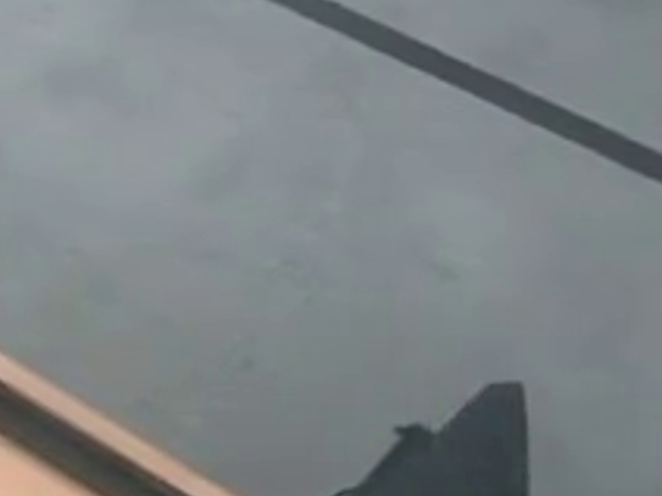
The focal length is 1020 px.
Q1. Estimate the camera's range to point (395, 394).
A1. 5 feet

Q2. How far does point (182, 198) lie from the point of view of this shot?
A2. 6 feet

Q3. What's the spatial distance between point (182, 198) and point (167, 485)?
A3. 4 feet

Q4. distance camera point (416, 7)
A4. 7 feet

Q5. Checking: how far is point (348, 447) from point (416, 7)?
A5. 4 feet

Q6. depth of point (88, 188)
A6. 6 feet

